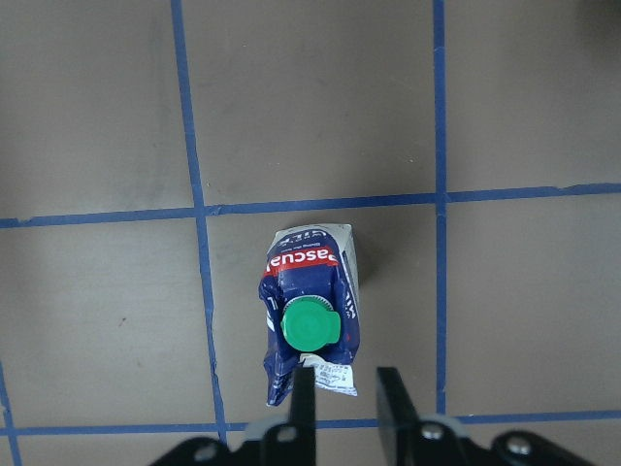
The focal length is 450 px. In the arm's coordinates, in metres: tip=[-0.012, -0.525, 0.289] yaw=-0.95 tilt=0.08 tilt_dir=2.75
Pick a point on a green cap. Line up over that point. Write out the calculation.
Green cap: pixel (311, 325)
Where the gripper would land: (345, 307)
Offset right in the image ≈ -0.019 m
Offset up in the image ≈ -0.010 m
Image right, in the arm's axes = (cos(yaw), sin(yaw)) = (cos(-0.95), sin(-0.95)) = (0.582, -0.813)
Image up, in the arm's axes = (-sin(yaw), cos(yaw)) = (0.813, 0.582)
Move = offset right · image right + offset up · image up = -0.019 · (0.582, -0.813) + (-0.010) · (0.813, 0.582) = (-0.019, 0.010) m
New position = tip + move = (-0.012, -0.525) + (-0.019, 0.010) = (-0.031, -0.515) m
Distance to move = √((-0.019)² + 0.010²) = 0.021 m
Lined up to begin with (within 0.02 m)? 0.021 ≥ 0.02, so no
